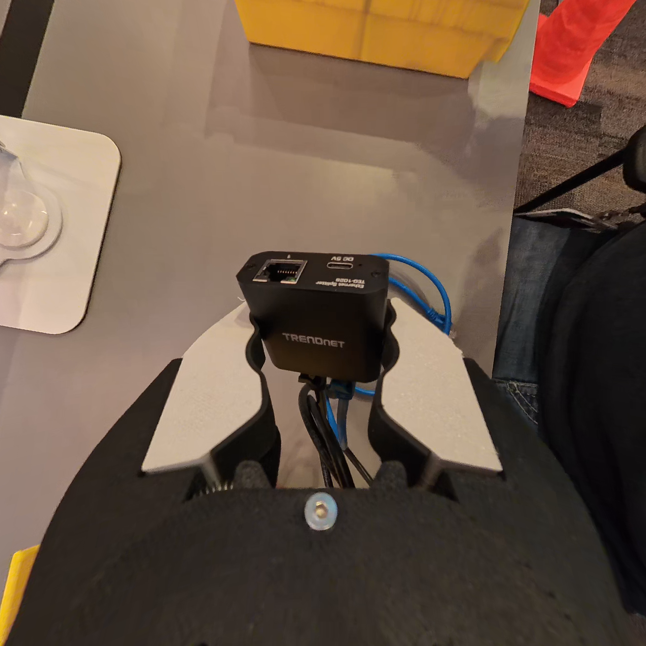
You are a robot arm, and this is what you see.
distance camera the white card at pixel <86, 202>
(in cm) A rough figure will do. 30 cm
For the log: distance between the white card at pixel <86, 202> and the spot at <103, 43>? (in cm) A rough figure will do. 19 cm
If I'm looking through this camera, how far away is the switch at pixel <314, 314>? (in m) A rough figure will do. 0.10 m
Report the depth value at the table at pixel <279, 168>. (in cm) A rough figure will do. 31 cm
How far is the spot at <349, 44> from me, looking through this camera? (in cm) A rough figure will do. 30 cm
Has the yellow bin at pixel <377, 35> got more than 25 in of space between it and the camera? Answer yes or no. no
